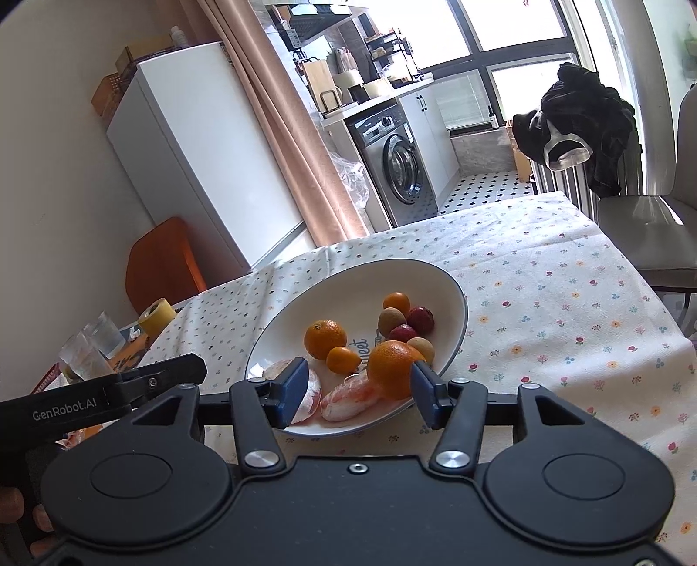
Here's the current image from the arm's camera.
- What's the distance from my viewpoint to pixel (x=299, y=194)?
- 123.6 cm
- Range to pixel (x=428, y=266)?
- 30.2 cm
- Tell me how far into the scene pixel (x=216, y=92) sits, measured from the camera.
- 93.5 cm
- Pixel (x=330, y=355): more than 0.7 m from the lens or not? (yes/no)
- no
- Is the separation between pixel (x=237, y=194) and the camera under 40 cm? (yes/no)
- no
